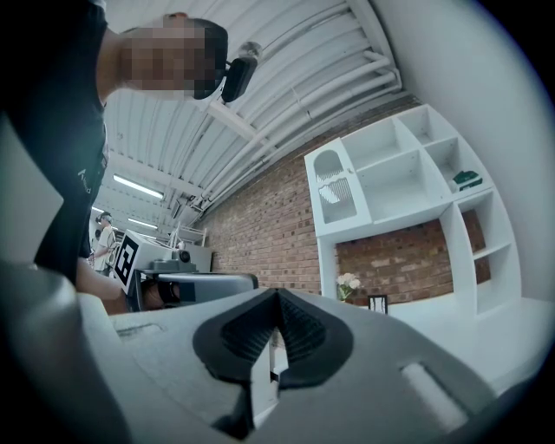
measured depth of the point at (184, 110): 135.8 centimetres
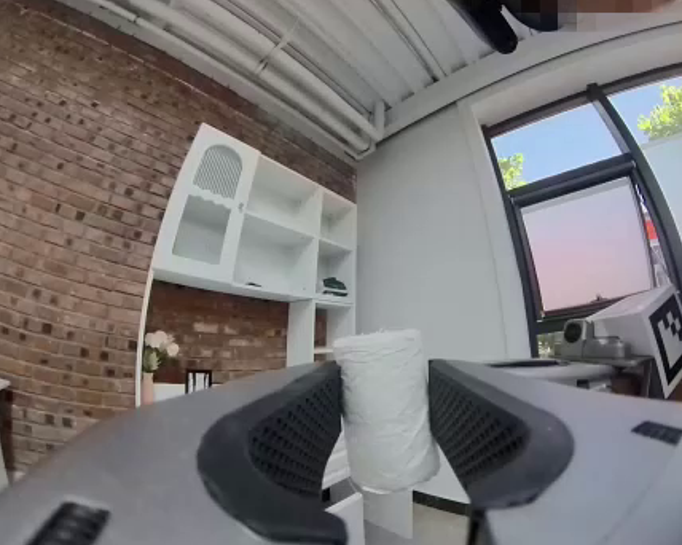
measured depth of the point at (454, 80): 142.1 centimetres
